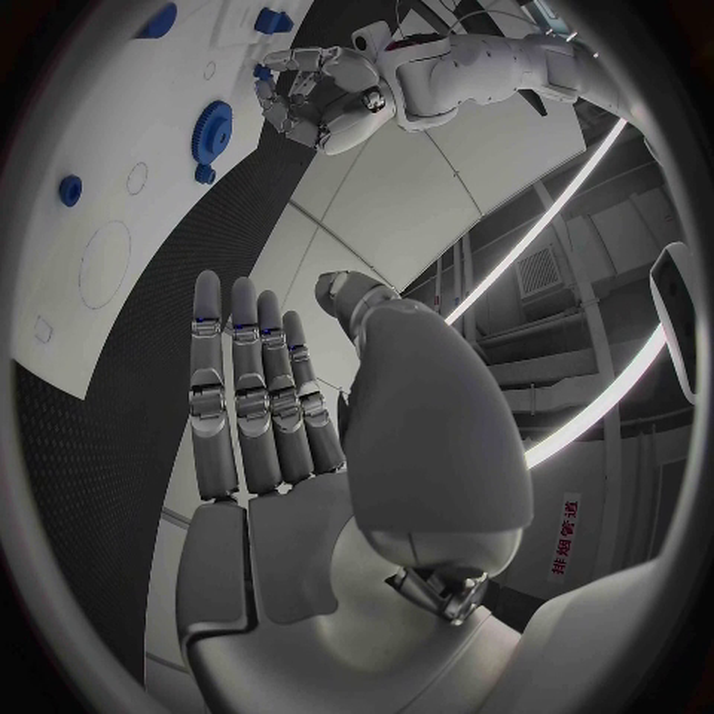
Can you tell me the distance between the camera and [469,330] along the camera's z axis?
2.481 metres

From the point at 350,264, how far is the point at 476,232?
2.886m

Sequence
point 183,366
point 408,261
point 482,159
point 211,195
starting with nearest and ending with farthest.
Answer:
point 211,195, point 183,366, point 482,159, point 408,261

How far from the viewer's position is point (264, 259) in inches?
44.00

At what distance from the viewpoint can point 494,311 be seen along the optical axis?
272.5 cm

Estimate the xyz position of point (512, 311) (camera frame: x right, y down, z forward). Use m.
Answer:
(2.514, -0.562, 2.470)

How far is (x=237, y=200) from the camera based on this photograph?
0.332 meters

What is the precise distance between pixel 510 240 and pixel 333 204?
3.255 m

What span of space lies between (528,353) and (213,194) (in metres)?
3.291

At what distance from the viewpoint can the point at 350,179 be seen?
3.452 feet

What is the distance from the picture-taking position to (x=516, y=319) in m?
2.406

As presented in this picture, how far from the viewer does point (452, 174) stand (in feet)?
3.336

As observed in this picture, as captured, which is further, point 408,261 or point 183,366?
point 408,261

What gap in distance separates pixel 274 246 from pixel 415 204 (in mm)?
962

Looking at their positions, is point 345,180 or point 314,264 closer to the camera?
point 345,180

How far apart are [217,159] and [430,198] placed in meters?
1.371

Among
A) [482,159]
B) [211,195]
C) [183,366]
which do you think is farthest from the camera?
[482,159]

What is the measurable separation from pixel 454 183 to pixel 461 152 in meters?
0.186

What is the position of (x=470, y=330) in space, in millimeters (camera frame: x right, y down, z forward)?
(1668, -286, 2470)

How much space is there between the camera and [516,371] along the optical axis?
1.810 metres

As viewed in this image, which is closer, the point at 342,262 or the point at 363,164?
the point at 363,164

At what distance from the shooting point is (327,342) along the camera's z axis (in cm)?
152.9

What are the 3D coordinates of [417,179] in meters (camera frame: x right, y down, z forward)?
(0.436, -0.932, 1.067)
